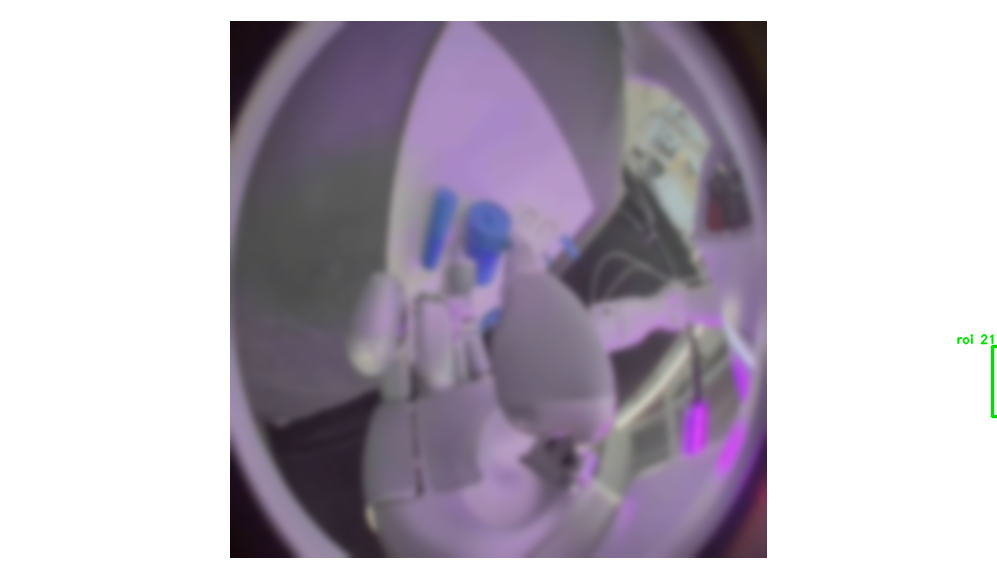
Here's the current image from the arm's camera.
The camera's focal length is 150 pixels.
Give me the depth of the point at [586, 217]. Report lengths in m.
0.300 m.

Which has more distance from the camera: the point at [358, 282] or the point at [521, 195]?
The point at [521, 195].

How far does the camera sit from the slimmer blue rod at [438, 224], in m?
0.088 m.

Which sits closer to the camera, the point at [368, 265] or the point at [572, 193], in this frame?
The point at [368, 265].

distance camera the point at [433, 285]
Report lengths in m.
0.151 m.

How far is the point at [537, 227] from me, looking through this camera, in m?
0.161 m.

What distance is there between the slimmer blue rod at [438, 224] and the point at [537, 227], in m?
0.113 m.

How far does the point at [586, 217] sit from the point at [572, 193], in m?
0.157 m.

